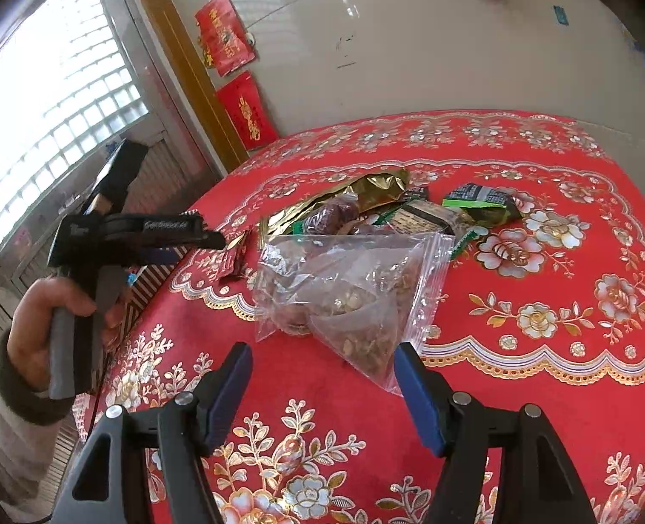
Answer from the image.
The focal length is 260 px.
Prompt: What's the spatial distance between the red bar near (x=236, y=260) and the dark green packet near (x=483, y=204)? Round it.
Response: The distance from the red bar near (x=236, y=260) to the dark green packet near (x=483, y=204) is 10 inches.

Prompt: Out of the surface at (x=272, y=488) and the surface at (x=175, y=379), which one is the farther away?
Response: Out of the surface at (x=272, y=488) and the surface at (x=175, y=379), the one further from the camera is the surface at (x=175, y=379).

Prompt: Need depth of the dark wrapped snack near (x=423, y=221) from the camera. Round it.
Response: By my estimate, the dark wrapped snack near (x=423, y=221) is 8 inches from the camera.

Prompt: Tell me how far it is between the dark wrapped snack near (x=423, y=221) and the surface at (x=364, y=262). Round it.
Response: A string stretched from the dark wrapped snack near (x=423, y=221) to the surface at (x=364, y=262) would measure 3 inches.

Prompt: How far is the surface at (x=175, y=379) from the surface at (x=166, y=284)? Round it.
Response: From the surface at (x=175, y=379) to the surface at (x=166, y=284) it is 7 inches.

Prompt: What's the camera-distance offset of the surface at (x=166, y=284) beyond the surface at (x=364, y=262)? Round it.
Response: Taking the surface at (x=364, y=262) as the reference, the surface at (x=166, y=284) is farther away by 7 inches.

